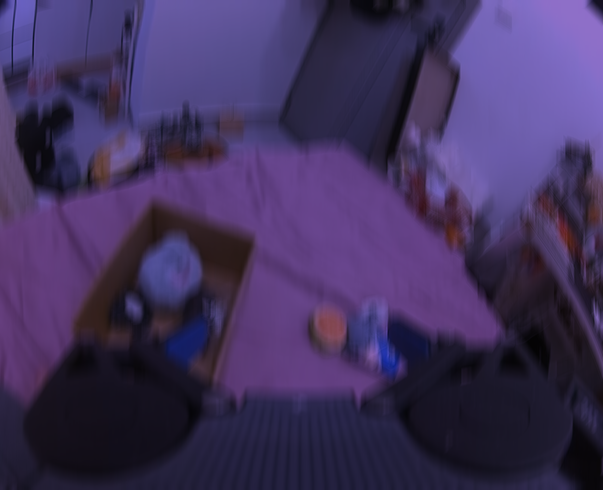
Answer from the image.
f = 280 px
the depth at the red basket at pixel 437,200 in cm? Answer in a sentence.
The distance from the camera to the red basket at pixel 437,200 is 68.3 centimetres.
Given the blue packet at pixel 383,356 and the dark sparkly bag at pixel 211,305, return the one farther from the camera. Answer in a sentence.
Of the blue packet at pixel 383,356 and the dark sparkly bag at pixel 211,305, the more remote from the camera is the blue packet.
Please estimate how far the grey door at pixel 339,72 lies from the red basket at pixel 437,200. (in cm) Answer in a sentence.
The distance separating the grey door at pixel 339,72 and the red basket at pixel 437,200 is roughly 93.6 centimetres.
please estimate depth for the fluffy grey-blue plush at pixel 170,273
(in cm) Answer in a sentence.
The fluffy grey-blue plush at pixel 170,273 lies at roughly 29.0 centimetres from the camera.
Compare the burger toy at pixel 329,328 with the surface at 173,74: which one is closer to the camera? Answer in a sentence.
Of the burger toy at pixel 329,328 and the surface at 173,74, nearest the camera position is the burger toy at pixel 329,328.
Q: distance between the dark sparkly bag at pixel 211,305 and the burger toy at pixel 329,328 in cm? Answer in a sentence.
The 3D distance between the dark sparkly bag at pixel 211,305 and the burger toy at pixel 329,328 comes to 15.5 centimetres.
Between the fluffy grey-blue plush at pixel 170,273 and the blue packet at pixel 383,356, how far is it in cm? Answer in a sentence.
The distance separating the blue packet at pixel 383,356 and the fluffy grey-blue plush at pixel 170,273 is roughly 29.2 centimetres.
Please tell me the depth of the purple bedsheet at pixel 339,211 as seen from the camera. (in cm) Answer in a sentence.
The camera is separated from the purple bedsheet at pixel 339,211 by 55.4 centimetres.
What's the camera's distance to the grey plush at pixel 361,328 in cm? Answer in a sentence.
Judging by eye, the grey plush at pixel 361,328 is 35.9 centimetres from the camera.
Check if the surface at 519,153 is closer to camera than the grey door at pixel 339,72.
Yes.
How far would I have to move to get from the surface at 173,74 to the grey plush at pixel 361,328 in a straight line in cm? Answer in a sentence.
A string stretched from the surface at 173,74 to the grey plush at pixel 361,328 would measure 129.1 centimetres.
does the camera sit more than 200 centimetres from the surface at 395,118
No.
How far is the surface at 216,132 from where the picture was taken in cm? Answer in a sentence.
Along the camera's viewing axis, the surface at 216,132 is 134.7 centimetres out.
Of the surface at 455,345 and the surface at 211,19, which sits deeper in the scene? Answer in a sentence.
Checking the surface at 455,345 against the surface at 211,19, the farther from the camera turns out to be the surface at 211,19.
